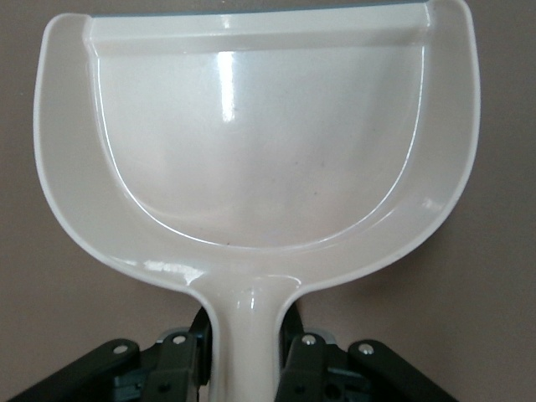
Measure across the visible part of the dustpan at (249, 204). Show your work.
Actual size ≈ 18.8 cm
Endpoints: (54, 212), (459, 196)
Size in pixels = √((459 - 54)² + (212 - 196)²) = 405 px
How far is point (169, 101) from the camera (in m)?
0.203
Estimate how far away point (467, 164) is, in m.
0.157
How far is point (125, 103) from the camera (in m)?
0.204
